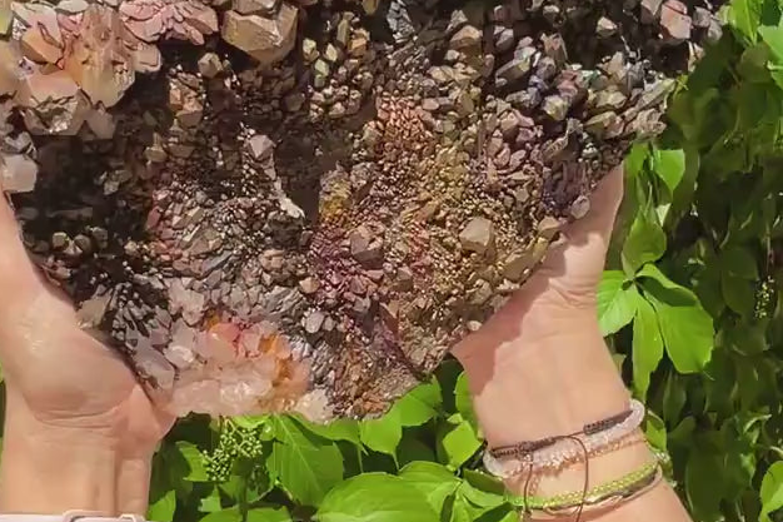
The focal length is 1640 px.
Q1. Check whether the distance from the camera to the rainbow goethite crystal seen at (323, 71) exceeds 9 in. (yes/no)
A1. Yes

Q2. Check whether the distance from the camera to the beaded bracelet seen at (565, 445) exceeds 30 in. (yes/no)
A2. No

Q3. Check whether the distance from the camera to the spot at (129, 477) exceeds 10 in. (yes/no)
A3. Yes

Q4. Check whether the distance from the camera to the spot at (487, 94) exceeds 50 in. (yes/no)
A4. No

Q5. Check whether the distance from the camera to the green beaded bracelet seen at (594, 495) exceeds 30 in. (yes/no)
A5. No

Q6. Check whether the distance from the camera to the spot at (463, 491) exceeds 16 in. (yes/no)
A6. Yes

